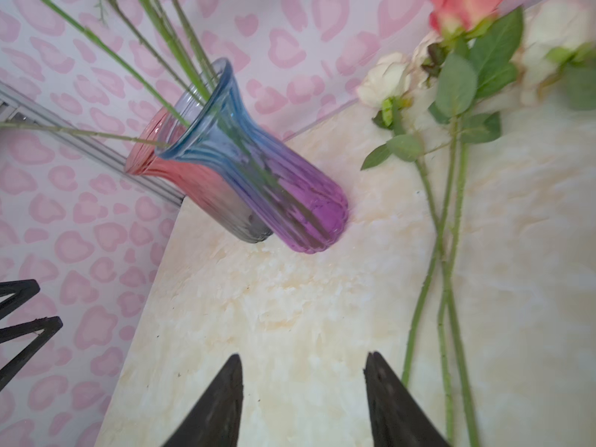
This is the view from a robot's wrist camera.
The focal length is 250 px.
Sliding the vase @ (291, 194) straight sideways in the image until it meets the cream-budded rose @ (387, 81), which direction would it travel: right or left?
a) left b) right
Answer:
b)
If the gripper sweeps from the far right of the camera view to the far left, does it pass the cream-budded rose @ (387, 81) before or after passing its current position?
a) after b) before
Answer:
b)
